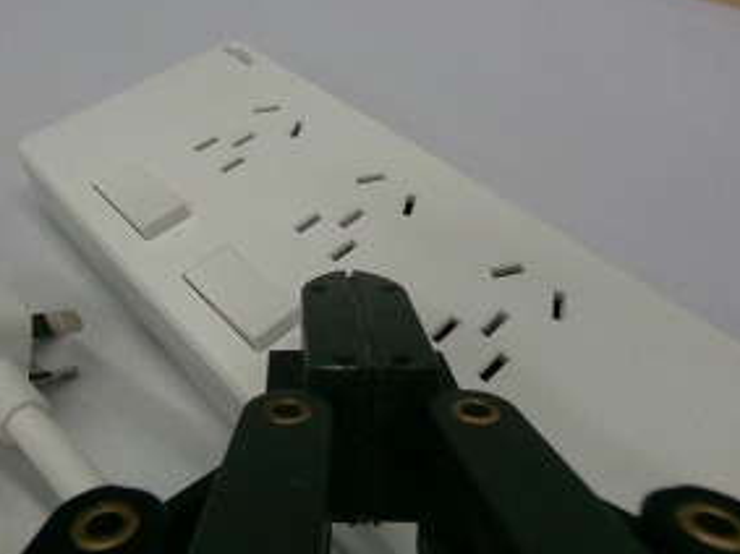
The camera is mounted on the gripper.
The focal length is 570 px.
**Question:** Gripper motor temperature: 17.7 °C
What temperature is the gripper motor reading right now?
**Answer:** The gripper motor is reading 17.7 °C.

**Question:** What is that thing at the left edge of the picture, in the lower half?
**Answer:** It is a white plug with metal prongs and a white cord.

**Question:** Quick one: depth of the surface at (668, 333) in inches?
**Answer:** 5.0 inches

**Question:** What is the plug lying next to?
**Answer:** The plug is lying next to the white power strip.

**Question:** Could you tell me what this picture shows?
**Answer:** A black gripper is held in front of a white power strip with switches and outlet slots, lying on a pale surface with a white plug beside it.

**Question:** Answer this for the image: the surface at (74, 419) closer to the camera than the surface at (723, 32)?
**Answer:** Yes

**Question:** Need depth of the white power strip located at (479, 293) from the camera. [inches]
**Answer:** 5.2 inches

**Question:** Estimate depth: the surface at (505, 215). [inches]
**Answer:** 5.8 inches

